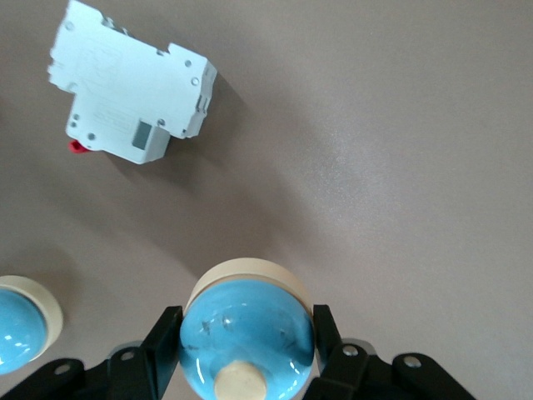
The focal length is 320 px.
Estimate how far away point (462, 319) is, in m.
0.236
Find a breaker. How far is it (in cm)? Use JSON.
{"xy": [129, 93], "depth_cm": 16.9}
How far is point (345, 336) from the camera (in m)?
0.239
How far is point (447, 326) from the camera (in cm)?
23.7
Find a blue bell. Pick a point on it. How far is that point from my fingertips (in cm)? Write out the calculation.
Where the fingertips would meet: pixel (247, 318), depth ~ 16.4 cm
Blue bell: pixel (247, 332), depth ~ 12.1 cm
Ahead = object depth - fingertip depth = 12.1 - 16.4 = -4.3 cm
Right of the fingertips ~ 0.3 cm
Down from the fingertips ~ -1.0 cm
Distance = sqrt(ahead**2 + right**2 + down**2) = sqrt((-4.3)**2 + 0.3**2 + (-1.0)**2) = 4.4 cm
